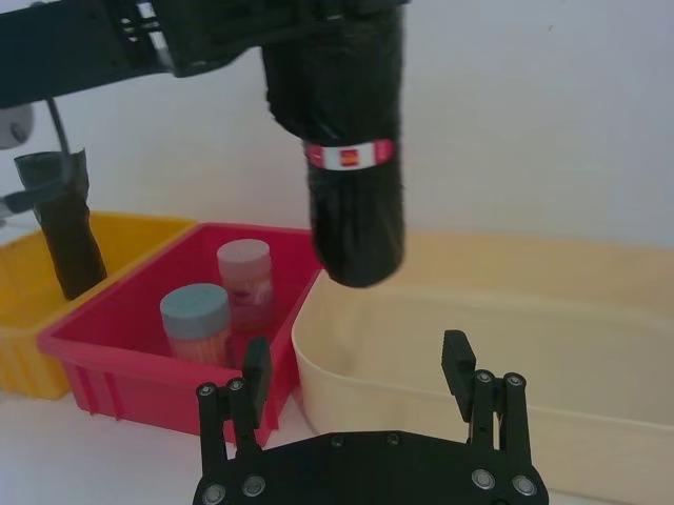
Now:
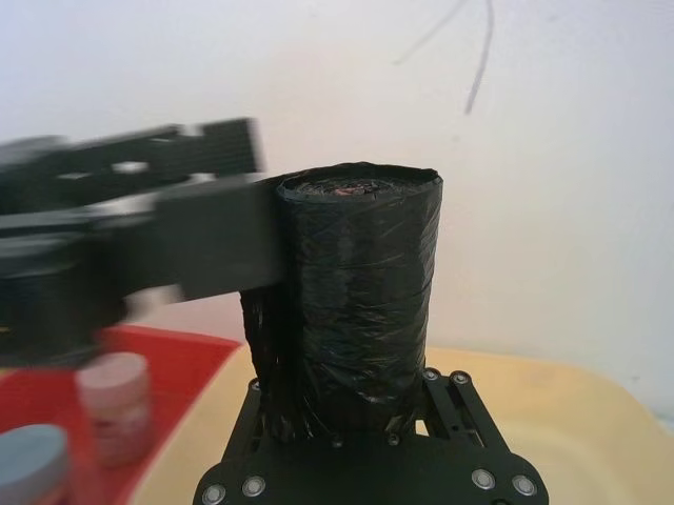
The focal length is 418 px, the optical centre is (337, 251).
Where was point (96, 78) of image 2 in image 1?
out of view
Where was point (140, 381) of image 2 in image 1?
[267, 259]
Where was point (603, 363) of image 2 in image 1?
out of view
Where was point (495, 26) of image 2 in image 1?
out of view
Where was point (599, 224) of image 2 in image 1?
out of view
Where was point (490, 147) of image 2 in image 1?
[587, 32]
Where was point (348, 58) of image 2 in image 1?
out of view
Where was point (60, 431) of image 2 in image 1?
[221, 287]
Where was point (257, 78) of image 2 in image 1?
out of view
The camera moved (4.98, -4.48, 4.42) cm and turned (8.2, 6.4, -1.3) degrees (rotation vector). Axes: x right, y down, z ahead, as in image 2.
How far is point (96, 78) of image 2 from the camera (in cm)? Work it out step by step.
Match in image 1: out of view, so can't triangulate
Depth: about 42.4 cm
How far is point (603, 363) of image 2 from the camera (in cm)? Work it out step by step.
Match in image 1: out of view, so can't triangulate
Depth: about 45.7 cm
